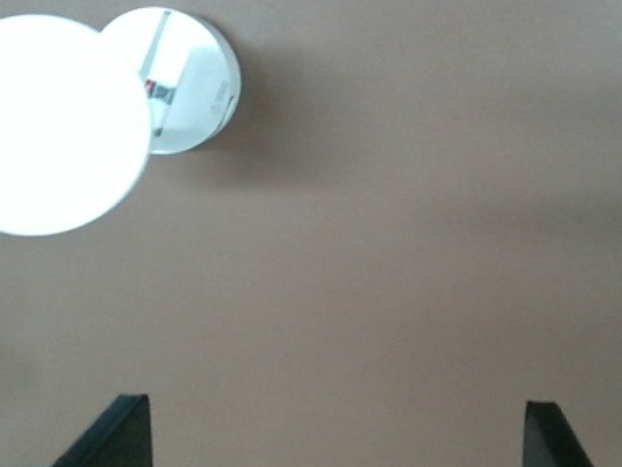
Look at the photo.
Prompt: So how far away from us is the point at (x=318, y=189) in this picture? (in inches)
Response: 22.3 in

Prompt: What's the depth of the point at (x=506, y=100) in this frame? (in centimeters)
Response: 52.4 cm

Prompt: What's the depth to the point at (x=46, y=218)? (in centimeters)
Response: 35.1 cm

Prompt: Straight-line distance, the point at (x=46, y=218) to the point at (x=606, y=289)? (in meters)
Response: 0.463 m

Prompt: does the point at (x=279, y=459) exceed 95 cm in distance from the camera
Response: no

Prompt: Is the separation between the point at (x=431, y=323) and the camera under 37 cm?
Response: no

